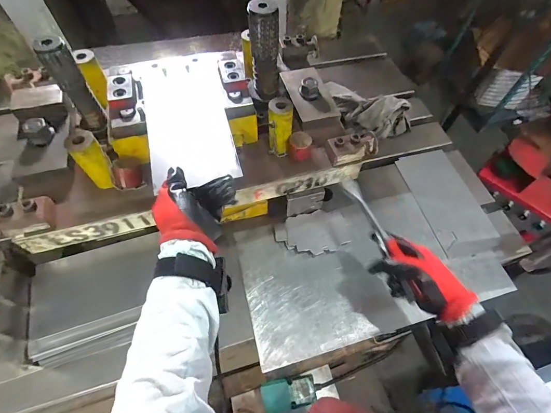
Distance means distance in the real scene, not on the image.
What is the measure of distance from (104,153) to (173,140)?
11.3 centimetres

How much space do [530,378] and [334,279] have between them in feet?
1.016

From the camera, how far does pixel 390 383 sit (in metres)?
1.383

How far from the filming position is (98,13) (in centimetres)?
156.6

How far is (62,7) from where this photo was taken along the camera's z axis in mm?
1390

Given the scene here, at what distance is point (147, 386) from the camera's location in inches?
11.11

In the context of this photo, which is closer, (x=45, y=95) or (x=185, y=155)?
(x=185, y=155)

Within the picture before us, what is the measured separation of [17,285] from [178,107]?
1.227ft

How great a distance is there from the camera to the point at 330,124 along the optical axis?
2.007 ft

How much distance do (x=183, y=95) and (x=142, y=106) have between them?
0.068 m

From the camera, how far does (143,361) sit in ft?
0.954

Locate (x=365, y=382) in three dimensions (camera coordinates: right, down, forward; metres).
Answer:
(0.375, 0.723, 1.275)

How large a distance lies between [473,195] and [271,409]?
94.6cm

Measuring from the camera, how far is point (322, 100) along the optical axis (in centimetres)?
61.9

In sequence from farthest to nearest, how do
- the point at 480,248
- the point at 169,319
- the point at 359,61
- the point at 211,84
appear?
the point at 359,61, the point at 480,248, the point at 211,84, the point at 169,319

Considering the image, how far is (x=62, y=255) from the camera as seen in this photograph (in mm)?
623

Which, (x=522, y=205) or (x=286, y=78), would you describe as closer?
(x=286, y=78)

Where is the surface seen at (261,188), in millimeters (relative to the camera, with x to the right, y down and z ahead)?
(-23, -31, 556)

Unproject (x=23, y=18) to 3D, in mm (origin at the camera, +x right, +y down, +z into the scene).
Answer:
(-633, -475, 843)

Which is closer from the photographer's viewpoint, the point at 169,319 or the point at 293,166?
the point at 169,319

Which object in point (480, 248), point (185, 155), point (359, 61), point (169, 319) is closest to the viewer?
point (169, 319)

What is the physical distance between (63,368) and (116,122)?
1.304ft

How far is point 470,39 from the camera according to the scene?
2.079 meters
